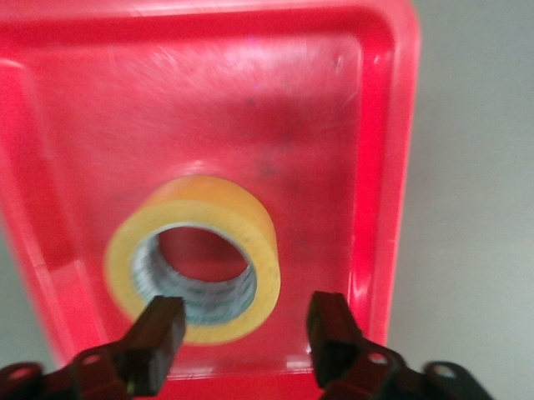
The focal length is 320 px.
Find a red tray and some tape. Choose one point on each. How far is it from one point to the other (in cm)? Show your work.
Red tray: at (282, 99), depth ≈ 21.3 cm
Tape: at (225, 310), depth ≈ 23.3 cm
Offset across the image ≈ 15.2 cm
Depth offset = 23.3 - 21.3 = 2.0 cm
Total distance = √(offset across the image² + depth offset²) = √(15.2² + 2.0²) = 15.3 cm
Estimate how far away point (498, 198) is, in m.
0.243
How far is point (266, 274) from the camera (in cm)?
20.7
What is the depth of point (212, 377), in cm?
30.2
